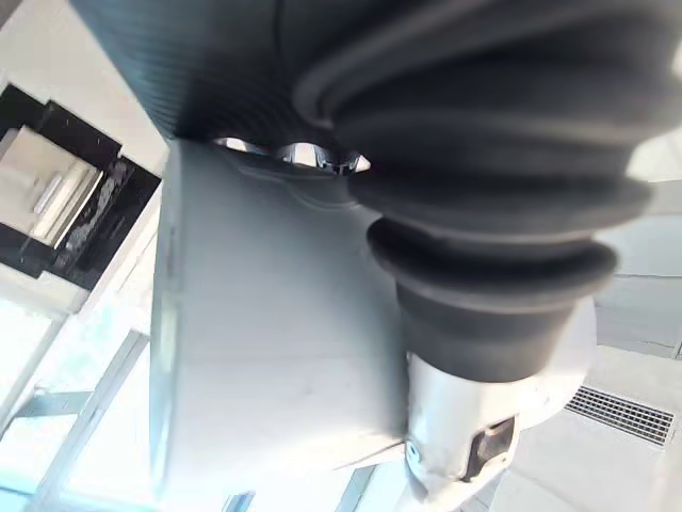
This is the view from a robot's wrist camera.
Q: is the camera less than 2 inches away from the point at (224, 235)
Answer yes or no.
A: no
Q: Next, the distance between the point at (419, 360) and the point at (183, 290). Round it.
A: about 2 inches
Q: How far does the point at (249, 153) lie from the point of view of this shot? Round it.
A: about 3 inches
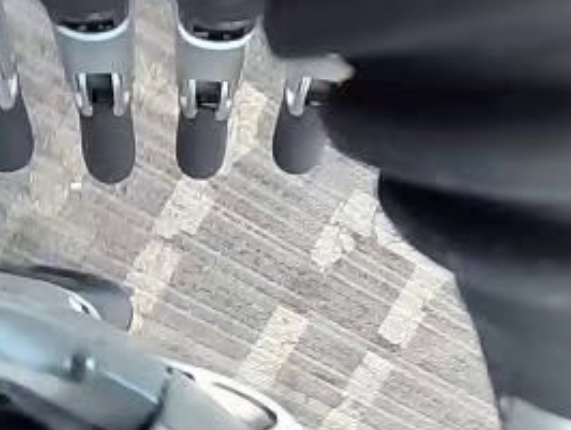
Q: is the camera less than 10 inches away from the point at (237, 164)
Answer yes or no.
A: no
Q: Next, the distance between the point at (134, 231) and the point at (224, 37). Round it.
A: about 22 inches
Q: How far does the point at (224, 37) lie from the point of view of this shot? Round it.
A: about 6 inches
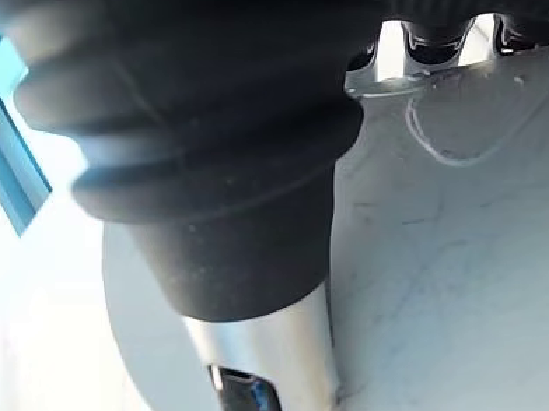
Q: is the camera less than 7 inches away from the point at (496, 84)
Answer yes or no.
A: yes
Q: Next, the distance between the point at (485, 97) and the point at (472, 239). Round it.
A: about 1 inch
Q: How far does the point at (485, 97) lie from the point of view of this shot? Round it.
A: about 3 inches
